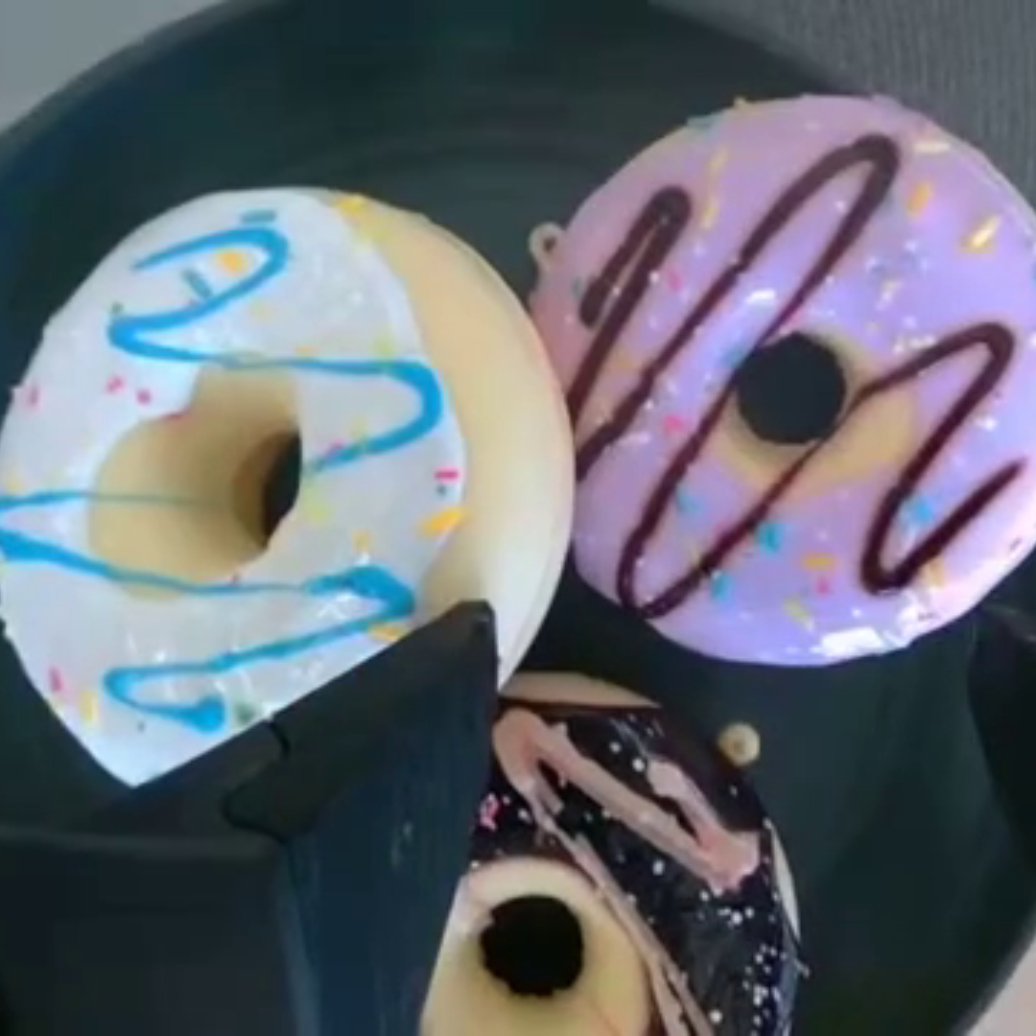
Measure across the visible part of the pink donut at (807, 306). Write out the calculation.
Physical span: about 7.6 cm
Edge pixels: (773, 102), (868, 652)
Span in pixels = sqrt((868 - 773)^2 + (652 - 102)^2) = 558 px
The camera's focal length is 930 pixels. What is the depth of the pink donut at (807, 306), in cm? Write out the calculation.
Distance from the camera = focal length * physical span / span in pixels = 930 * 7.6 / 558 = 12.7 cm
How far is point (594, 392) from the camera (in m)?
0.129
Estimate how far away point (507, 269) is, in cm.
15.6
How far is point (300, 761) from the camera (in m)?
0.068
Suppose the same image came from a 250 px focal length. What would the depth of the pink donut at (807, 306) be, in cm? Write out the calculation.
Distance from the camera = focal length * physical span / span in pixels = 250 * 7.6 / 558 = 3.4 cm
